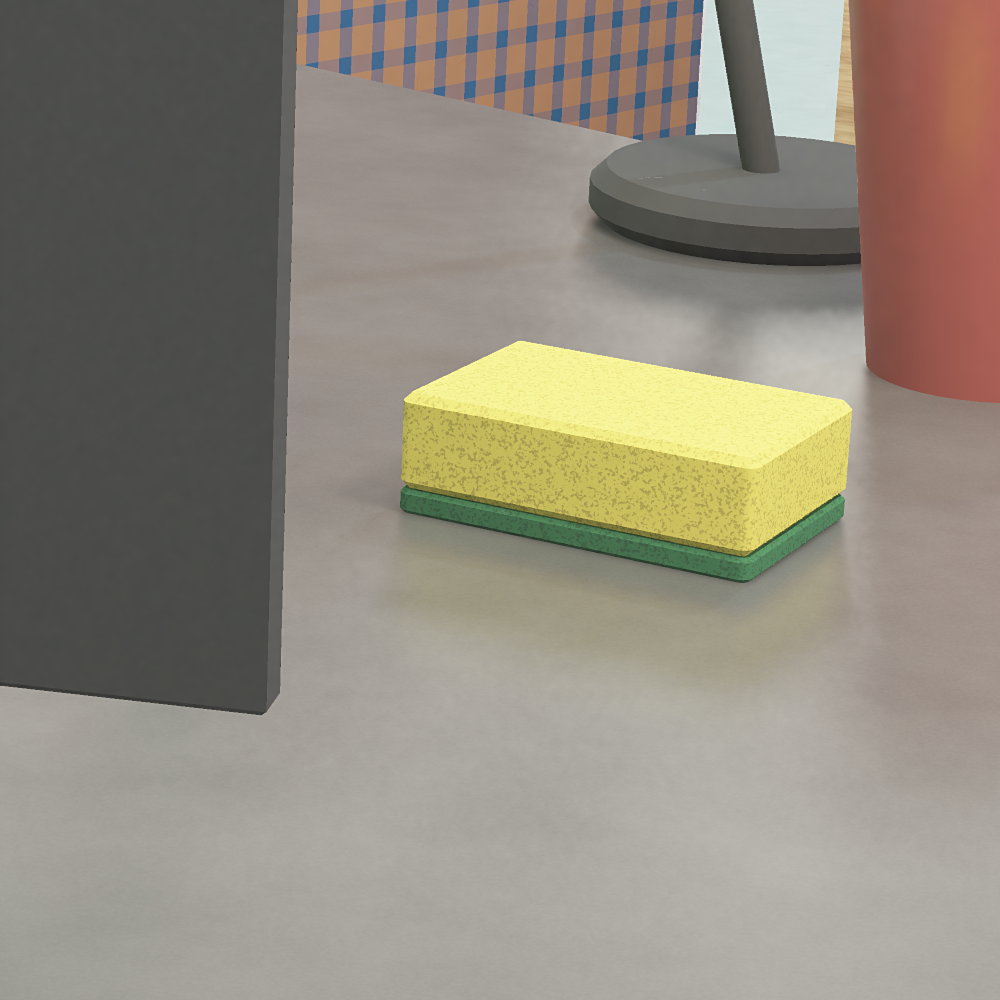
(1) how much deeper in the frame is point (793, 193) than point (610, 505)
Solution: 28.3 cm
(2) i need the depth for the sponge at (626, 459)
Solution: 79.2 cm
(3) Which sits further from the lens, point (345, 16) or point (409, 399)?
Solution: point (345, 16)
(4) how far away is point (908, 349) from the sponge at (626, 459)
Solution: 17.1 cm
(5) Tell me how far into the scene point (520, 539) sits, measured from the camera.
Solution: 81.0 cm
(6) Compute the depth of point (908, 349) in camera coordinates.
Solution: 93.9 cm
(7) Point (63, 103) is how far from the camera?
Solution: 48.6 cm
